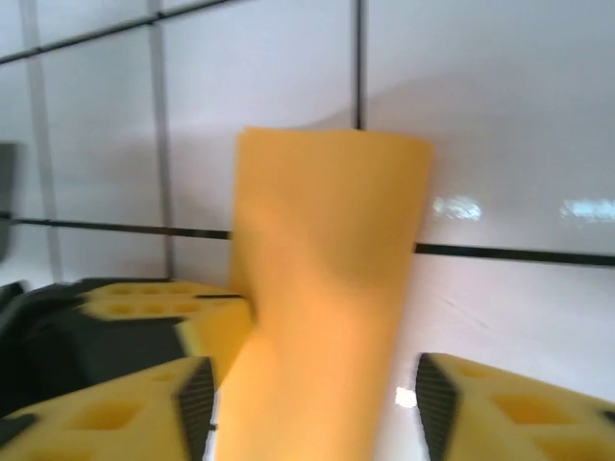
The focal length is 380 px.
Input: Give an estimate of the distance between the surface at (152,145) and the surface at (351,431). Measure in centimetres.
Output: approximately 16.0 cm
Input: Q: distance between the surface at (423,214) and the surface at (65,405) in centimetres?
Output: approximately 11.3 cm
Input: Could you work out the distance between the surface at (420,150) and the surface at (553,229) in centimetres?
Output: approximately 4.8 cm
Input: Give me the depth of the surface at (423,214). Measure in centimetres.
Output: approximately 13.3 cm
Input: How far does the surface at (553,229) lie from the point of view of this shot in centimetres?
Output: approximately 11.6 cm
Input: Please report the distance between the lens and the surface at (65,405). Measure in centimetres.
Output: approximately 6.7 cm
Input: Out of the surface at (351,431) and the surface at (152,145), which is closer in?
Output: the surface at (351,431)
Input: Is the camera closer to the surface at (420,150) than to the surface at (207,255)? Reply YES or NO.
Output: YES
